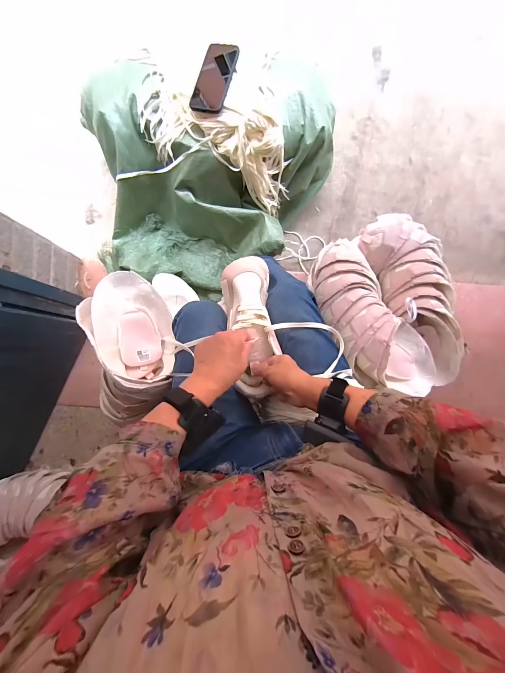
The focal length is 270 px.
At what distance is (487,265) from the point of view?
3.371 feet

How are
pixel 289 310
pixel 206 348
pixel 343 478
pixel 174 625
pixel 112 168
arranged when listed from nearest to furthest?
1. pixel 174 625
2. pixel 343 478
3. pixel 206 348
4. pixel 289 310
5. pixel 112 168

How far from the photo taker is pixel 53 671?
0.499ft

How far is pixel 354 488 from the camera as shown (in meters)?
0.237

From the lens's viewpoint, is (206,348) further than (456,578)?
Yes

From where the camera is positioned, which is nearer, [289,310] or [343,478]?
[343,478]

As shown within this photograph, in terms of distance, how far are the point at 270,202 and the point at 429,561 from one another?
34.42 inches

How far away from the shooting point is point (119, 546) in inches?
9.17

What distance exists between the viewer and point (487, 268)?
3.355 feet

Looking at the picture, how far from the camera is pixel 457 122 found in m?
1.039

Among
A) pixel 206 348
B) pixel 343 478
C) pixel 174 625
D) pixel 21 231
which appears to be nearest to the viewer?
pixel 174 625

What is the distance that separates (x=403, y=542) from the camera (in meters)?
0.182

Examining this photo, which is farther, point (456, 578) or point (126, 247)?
point (126, 247)

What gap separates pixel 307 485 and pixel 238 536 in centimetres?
10.0

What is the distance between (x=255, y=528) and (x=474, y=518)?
18.1 centimetres

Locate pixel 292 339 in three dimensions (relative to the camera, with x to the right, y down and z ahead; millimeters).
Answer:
(70, 5, 478)

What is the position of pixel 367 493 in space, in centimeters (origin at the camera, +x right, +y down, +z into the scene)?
(9.8, 13.4, 23.0)

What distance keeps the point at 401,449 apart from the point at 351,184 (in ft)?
3.332

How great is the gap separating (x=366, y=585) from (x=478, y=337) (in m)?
1.152

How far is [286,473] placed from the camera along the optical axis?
308 millimetres

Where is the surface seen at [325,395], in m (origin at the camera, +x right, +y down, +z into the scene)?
(0.096, 0.078, 0.357)

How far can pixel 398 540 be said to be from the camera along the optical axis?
0.602 feet

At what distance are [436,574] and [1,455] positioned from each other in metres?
0.953
